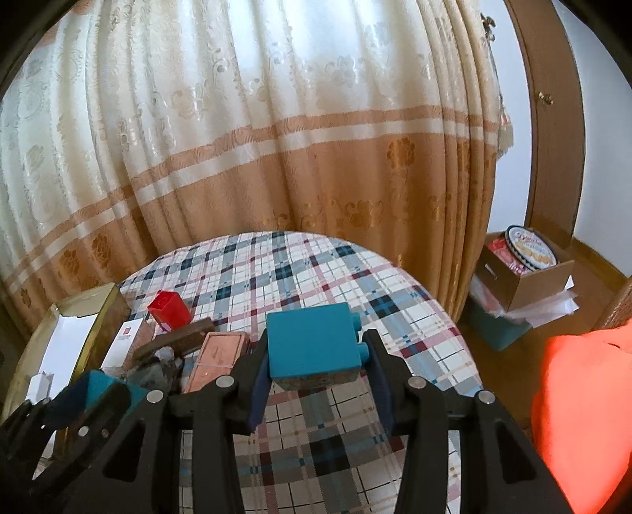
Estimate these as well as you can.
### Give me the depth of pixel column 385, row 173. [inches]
~21.7 inches

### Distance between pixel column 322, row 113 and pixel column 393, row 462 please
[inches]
~22.5 inches

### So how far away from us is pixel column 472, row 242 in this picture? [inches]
~23.4 inches

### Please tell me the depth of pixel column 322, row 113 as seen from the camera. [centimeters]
~44.7 centimeters

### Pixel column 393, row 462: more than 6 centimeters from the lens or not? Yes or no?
Yes

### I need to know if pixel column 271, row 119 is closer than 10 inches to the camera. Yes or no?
No

